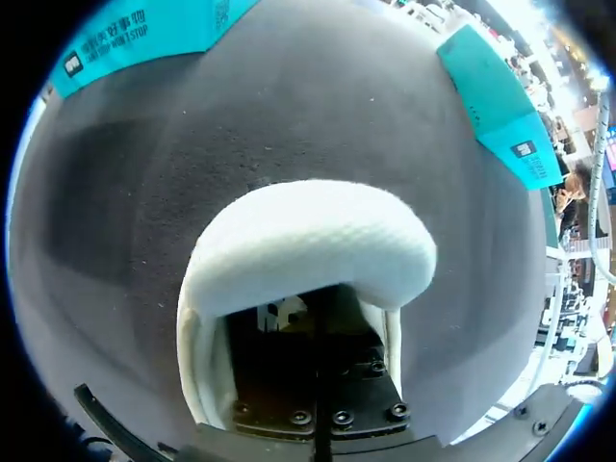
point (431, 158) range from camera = 0.19 m
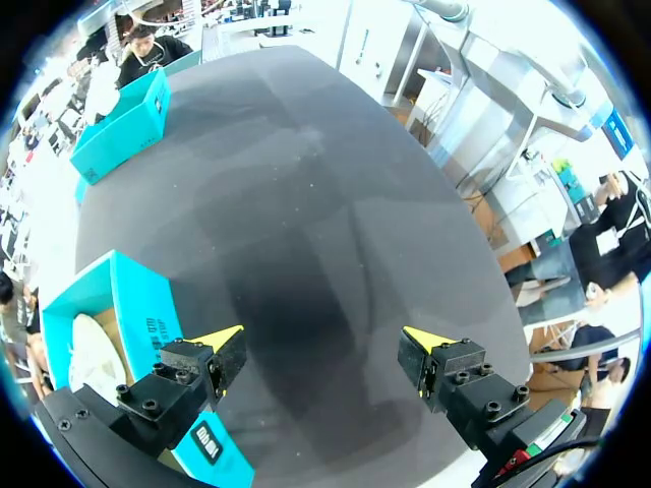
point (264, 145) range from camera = 0.42 m
